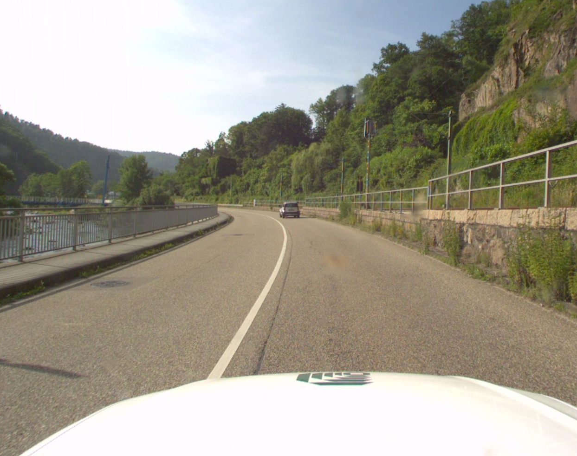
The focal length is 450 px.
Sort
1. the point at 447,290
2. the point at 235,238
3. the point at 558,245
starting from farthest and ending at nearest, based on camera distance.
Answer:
the point at 235,238 → the point at 447,290 → the point at 558,245

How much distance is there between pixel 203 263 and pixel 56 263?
10.9 ft

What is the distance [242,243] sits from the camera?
17.9 m

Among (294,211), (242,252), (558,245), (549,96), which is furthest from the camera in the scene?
(294,211)

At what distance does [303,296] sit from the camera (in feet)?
25.0

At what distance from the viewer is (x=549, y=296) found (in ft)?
20.5

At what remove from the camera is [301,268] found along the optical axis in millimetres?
10822

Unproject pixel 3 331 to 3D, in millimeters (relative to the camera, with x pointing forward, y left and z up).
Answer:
(6103, 3532, -1272)

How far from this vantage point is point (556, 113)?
26312 mm

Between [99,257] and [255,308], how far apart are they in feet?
22.1

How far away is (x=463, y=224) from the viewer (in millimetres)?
11418

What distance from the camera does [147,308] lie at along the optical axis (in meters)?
7.03

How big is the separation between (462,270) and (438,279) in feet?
4.38

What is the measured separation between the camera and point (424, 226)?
1289 centimetres

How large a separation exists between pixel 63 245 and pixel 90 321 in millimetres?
7260

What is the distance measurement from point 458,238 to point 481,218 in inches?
29.0

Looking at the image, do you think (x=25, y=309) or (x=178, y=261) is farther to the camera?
(x=178, y=261)

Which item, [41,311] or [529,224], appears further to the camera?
[529,224]

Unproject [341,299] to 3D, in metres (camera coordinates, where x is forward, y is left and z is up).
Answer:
(7.27, -0.90, -1.12)

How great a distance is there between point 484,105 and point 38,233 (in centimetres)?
5320

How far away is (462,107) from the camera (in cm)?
6046

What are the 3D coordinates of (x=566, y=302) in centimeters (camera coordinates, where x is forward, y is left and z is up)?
(586, -378, -100)
